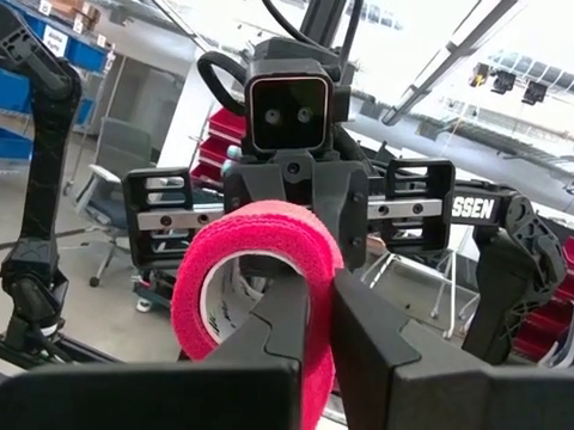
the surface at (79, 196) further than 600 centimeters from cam nope
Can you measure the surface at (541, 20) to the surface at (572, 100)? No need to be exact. Estimated: 116 centimeters.
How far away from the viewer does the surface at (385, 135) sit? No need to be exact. It's roughly 471 centimeters from the lens.
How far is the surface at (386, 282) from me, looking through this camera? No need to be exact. It's about 477 centimeters away.
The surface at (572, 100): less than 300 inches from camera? yep
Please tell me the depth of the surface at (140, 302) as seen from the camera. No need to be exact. The depth is 245 centimeters.
